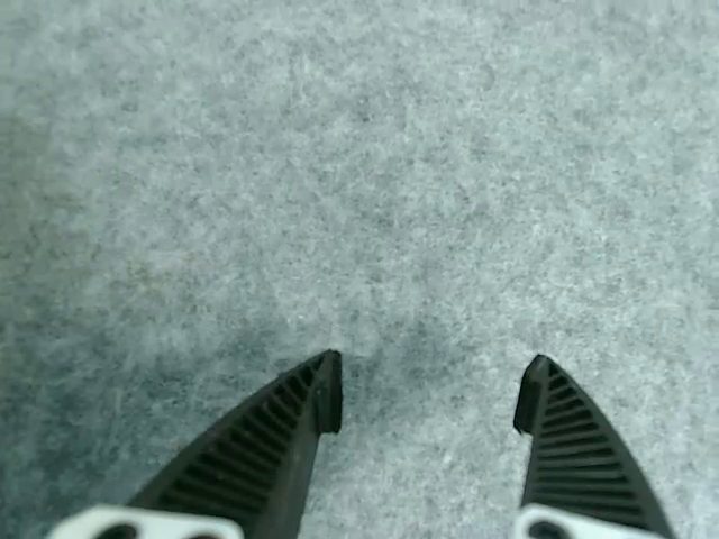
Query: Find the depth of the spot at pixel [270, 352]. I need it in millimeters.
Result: Around 135 mm.
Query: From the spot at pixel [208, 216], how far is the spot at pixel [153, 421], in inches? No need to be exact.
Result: Around 2 in.
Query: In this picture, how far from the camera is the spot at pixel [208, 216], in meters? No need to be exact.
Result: Around 0.14 m.
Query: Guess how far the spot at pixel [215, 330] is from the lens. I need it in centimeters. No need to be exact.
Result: Around 13 cm.
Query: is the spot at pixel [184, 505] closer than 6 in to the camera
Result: Yes.
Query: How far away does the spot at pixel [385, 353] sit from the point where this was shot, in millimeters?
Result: Around 142 mm.
